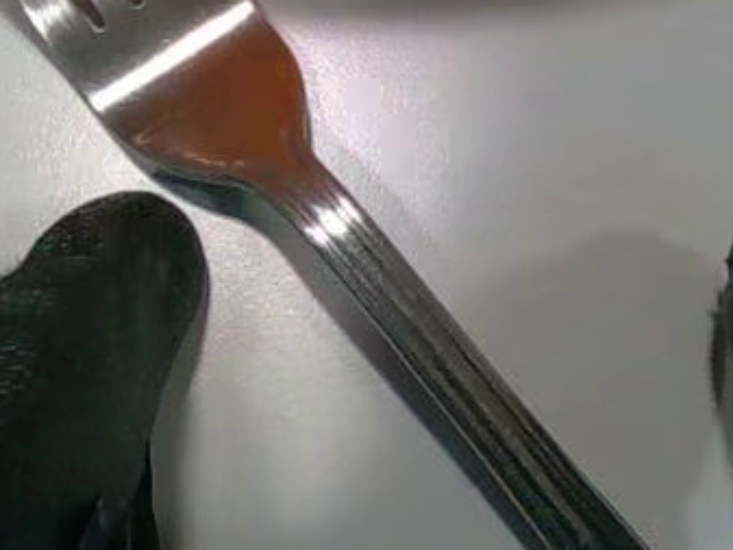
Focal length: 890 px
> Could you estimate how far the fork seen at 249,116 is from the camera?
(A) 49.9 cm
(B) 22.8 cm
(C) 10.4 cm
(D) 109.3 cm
(C) 10.4 cm
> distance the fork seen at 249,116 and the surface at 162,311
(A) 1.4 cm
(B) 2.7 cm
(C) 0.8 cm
(B) 2.7 cm
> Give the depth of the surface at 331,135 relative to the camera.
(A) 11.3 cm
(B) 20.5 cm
(A) 11.3 cm
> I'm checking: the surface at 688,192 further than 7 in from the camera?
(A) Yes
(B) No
(B) No
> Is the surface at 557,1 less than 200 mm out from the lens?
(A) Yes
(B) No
(A) Yes
